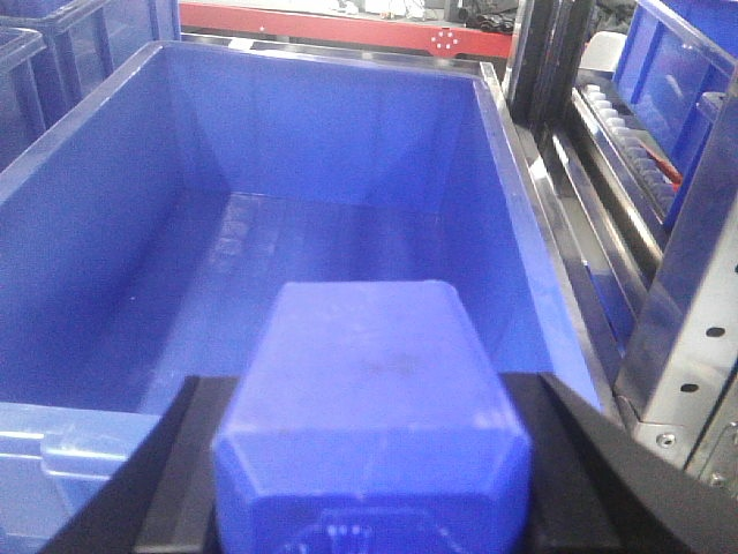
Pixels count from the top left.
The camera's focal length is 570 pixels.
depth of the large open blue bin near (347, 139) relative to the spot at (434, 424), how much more approx. 57.2 cm
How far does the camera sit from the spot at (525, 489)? approx. 7.4 cm
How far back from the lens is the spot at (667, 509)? approx. 6.9 cm
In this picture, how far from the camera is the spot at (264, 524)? approx. 6.4 cm
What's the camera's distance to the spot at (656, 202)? approx. 74.4 cm
